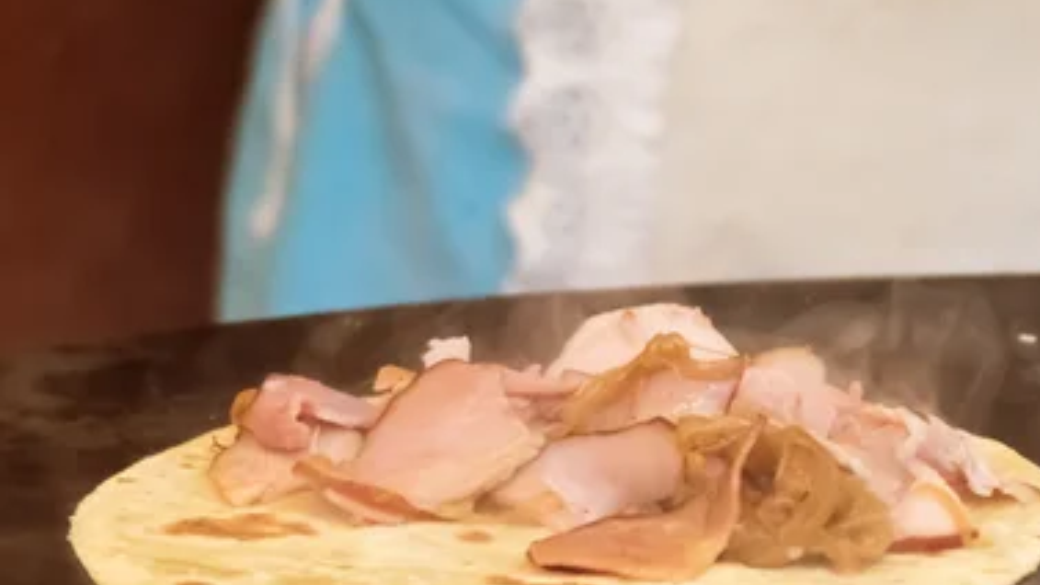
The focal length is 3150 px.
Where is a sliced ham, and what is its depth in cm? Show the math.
Location: (431, 448)
Endpoints: (332, 500), (514, 407)
Apparent size = sqrt((514 - 332)^2 + (500 - 407)^2) = 204 px
Real size ≈ 5.5 cm
Depth = focal length * real size / apparent size = 3150 * 5.5 / 204 = 84.9 cm
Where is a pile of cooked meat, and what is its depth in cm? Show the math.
Location: (624, 453)
Endpoints: (235, 437), (1038, 495)
Apparent size = sqrt((1038 - 235)^2 + (495 - 437)^2) = 805 px
Real size ≈ 21.7 cm
Depth = focal length * real size / apparent size = 3150 * 21.7 / 805 = 84.9 cm
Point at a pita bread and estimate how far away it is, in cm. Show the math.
Location: (492, 572)
Endpoints: (78, 556), (1030, 572)
Apparent size = sqrt((1030 - 78)^2 + (572 - 556)^2) = 952 px
Real size ≈ 23.9 cm
Depth = focal length * real size / apparent size = 3150 * 23.9 / 952 = 79.1 cm
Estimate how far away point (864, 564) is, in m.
0.81
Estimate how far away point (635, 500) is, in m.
0.83
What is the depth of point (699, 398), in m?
0.86
